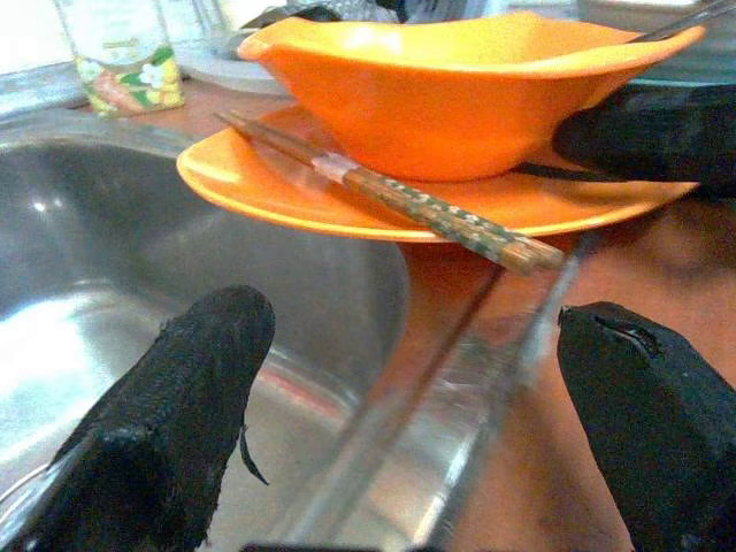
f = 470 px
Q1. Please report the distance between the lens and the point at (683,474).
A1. It's about 2.5in away.

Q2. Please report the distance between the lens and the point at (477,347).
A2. It's about 5.4in away.

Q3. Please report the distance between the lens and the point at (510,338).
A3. It's about 5.6in away.

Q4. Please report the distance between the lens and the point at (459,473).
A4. It's about 4.2in away.

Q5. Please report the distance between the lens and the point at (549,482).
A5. It's about 4.2in away.

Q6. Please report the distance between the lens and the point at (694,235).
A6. It's about 7.4in away.

